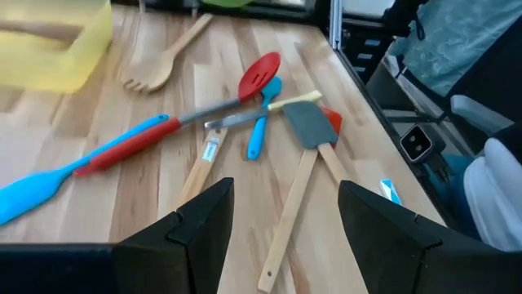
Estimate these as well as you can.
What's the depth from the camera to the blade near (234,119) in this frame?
0.387 m.
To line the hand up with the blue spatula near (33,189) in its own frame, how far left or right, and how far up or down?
Left 0.246 m, down 0.074 m.
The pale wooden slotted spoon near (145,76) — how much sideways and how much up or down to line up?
Left 0.197 m, up 0.022 m.
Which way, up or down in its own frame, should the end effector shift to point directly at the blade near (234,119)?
Down.
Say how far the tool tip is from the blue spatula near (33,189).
0.293 m.
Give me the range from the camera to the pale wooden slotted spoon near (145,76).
0.415 m.
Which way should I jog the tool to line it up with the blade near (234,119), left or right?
Left.
